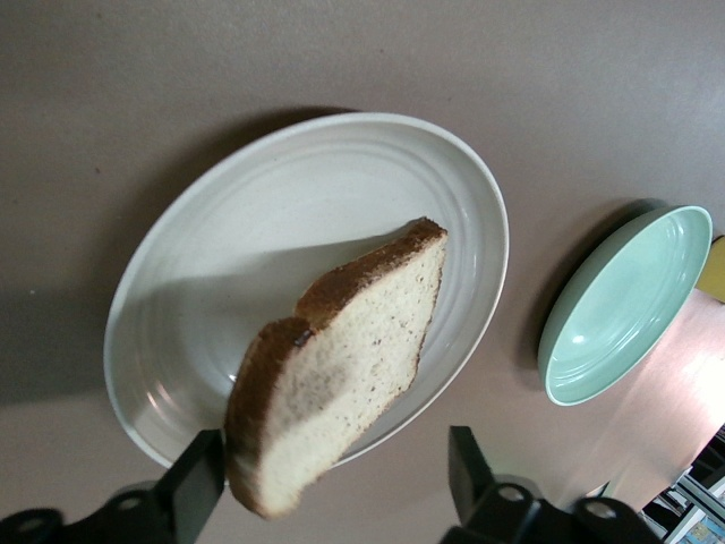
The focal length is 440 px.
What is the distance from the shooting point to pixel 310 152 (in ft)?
0.56

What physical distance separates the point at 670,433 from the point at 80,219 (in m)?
1.02

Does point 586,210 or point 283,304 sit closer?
point 283,304

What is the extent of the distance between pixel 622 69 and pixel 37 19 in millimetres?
282

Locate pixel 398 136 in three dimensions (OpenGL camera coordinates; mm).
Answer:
(14, 59, -185)

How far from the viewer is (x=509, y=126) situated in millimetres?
233

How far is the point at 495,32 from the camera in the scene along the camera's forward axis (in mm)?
201

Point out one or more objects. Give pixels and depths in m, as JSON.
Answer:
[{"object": "beige plate", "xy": [284, 204], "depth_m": 0.181}, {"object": "mint green plate", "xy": [629, 304], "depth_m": 0.411}, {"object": "toast slice", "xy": [341, 363], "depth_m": 0.168}]

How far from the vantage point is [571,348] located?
0.39m

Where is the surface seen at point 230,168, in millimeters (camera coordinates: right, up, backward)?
(-46, 36, -147)

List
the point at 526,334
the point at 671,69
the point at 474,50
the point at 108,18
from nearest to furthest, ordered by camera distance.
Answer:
the point at 108,18, the point at 474,50, the point at 671,69, the point at 526,334

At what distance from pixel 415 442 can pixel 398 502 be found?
0.08 m

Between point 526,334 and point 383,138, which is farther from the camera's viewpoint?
point 526,334

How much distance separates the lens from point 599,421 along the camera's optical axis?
566 millimetres

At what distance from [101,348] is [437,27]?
0.640ft

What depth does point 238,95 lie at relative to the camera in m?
0.16

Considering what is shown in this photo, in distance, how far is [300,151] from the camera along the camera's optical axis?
168mm

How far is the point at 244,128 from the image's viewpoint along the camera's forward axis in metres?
0.17
